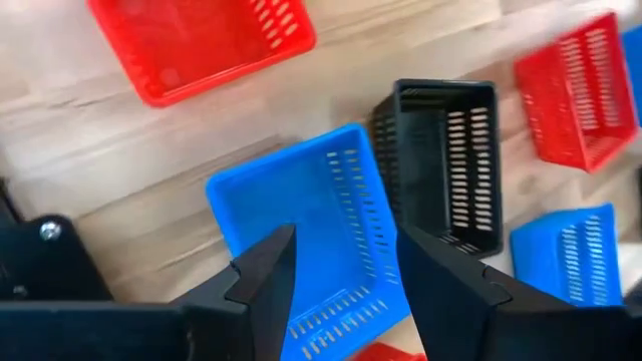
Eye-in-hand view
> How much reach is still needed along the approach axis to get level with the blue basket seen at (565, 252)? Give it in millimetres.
Something like 262 millimetres.
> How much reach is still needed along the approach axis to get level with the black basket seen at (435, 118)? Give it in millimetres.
Something like 236 millimetres.
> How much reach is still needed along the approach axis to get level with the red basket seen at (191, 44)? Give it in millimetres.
Something like 157 millimetres.
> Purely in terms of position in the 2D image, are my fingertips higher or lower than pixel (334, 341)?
The fingertips are higher in the 2D image.
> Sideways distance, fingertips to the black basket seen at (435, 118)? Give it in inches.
Something like 4.1 inches to the right.
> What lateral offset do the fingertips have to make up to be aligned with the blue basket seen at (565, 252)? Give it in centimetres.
I'd say 29.9 centimetres to the right.
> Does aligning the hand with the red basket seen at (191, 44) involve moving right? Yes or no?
No
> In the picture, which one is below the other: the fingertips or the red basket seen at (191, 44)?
The fingertips appear below the red basket seen at (191, 44) in the picture.
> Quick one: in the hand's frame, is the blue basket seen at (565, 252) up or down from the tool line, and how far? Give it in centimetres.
You'd move 16.8 centimetres down.
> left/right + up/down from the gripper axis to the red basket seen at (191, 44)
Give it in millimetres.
You'd move 106 millimetres to the left and 70 millimetres up.
